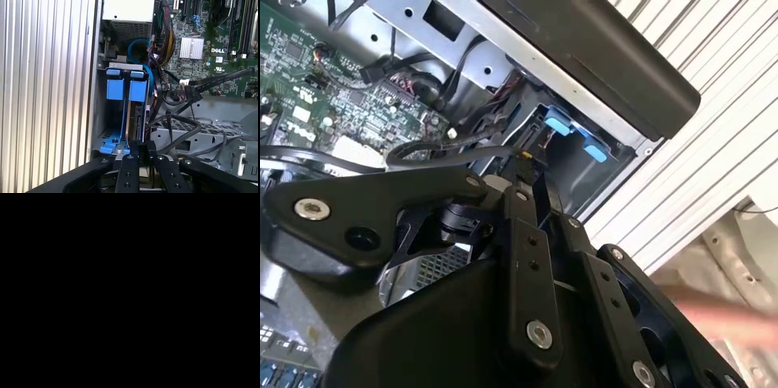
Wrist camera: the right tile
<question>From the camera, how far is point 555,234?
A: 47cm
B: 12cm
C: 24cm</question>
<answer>B</answer>
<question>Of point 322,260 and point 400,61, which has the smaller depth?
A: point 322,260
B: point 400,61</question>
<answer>A</answer>
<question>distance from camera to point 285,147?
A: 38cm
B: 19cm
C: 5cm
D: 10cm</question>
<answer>B</answer>
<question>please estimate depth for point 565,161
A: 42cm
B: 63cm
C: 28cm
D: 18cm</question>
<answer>C</answer>
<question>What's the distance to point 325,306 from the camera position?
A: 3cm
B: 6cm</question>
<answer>B</answer>
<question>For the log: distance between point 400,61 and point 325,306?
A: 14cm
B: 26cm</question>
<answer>B</answer>
